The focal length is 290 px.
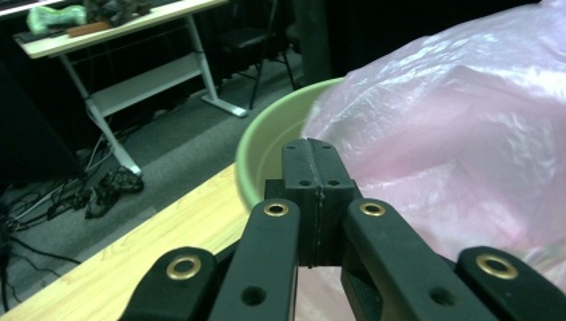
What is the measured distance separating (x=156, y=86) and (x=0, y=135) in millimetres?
829

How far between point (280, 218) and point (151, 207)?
4.899 feet

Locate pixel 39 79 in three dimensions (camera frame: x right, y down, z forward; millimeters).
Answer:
(-1241, -412, 1463)

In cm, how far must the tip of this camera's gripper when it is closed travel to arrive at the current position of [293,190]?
3.1

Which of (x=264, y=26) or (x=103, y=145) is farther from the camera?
(x=264, y=26)

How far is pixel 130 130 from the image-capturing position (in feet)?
6.524

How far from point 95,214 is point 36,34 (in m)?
0.832

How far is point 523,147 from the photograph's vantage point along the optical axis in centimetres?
11.7

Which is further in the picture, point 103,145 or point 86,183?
point 103,145

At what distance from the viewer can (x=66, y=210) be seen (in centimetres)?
146.2

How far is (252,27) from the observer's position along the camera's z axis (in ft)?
7.230

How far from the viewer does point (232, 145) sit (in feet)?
5.710

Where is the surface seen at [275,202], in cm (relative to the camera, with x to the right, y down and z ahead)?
(-0.2, 1.1, 7.7)

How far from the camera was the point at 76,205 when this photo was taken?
1.459 metres

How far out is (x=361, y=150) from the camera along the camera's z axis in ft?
0.543

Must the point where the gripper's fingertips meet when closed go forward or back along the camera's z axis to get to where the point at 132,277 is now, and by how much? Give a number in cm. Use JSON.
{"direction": "forward", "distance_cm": 26.2}

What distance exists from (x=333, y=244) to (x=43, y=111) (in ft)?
5.517

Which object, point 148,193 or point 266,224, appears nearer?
point 266,224

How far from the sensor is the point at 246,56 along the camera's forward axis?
2.310 m

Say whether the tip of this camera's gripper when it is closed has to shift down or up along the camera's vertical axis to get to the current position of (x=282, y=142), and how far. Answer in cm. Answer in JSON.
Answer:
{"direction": "up", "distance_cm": 2.5}

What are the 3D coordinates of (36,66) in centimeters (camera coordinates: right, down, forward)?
(-125.0, -47.9, 145.8)

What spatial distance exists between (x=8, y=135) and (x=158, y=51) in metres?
0.919

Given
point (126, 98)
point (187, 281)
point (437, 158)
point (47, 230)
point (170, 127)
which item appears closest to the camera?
point (187, 281)

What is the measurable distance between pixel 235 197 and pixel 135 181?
1.222 m

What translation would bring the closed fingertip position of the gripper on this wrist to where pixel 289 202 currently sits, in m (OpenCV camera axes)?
(-0.008, 0.004, -0.036)

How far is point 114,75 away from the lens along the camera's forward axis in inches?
68.41

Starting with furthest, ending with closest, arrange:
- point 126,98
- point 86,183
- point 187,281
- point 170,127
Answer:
point 170,127, point 126,98, point 86,183, point 187,281
